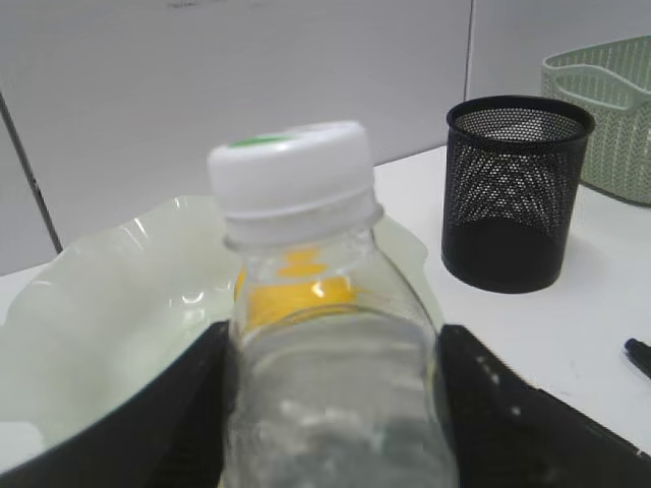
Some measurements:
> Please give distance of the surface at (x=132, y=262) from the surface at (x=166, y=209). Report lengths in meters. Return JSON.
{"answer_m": 0.040}
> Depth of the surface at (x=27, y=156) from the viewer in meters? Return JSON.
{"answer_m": 0.343}
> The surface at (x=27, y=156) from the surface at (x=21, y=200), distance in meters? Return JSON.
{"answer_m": 0.033}
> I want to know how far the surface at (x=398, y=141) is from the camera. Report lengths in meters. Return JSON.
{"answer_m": 0.497}
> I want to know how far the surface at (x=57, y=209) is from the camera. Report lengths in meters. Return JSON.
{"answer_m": 0.367}
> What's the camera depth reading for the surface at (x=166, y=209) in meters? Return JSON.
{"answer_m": 0.322}
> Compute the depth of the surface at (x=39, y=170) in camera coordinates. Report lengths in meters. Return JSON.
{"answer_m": 0.351}
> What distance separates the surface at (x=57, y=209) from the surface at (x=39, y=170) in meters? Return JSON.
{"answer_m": 0.032}
